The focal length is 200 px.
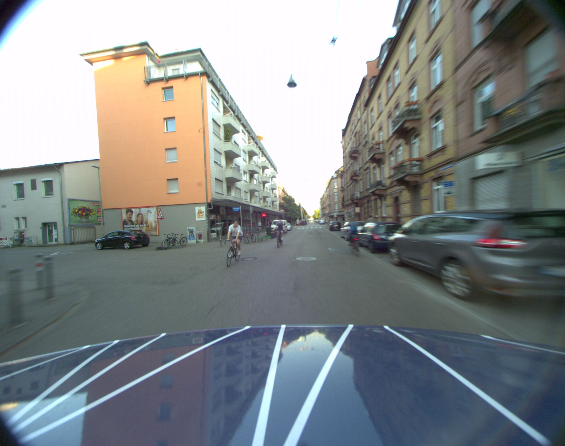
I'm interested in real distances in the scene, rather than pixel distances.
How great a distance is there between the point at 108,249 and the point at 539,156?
24518 millimetres

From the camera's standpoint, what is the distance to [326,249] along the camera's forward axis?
11484 millimetres

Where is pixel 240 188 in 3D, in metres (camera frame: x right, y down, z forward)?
(-5.18, -4.28, 24.85)

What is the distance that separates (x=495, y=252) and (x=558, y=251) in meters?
0.59

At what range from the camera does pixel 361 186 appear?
2919 centimetres

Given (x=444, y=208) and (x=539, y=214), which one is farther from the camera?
(x=444, y=208)

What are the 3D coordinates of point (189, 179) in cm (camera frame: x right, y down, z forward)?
(-819, -380, 1770)

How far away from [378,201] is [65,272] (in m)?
24.3

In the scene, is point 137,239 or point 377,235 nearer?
point 377,235

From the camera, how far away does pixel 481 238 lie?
10.7ft

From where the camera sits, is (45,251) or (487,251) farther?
(45,251)

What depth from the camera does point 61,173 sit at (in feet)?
69.6

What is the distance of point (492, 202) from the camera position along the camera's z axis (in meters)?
8.29

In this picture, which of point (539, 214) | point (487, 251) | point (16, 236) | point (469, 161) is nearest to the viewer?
point (487, 251)

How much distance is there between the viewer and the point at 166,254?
1223 cm

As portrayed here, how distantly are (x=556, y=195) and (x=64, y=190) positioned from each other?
34906mm

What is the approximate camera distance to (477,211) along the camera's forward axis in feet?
29.4

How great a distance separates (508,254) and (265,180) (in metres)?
34.9

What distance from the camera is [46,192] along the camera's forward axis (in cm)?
2197

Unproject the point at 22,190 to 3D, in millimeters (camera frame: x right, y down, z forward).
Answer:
(-29110, -3611, 22598)

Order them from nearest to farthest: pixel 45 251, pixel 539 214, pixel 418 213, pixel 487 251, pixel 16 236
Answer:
pixel 487 251 → pixel 539 214 → pixel 418 213 → pixel 45 251 → pixel 16 236

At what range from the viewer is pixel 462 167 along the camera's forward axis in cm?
947

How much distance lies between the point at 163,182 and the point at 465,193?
21770 millimetres
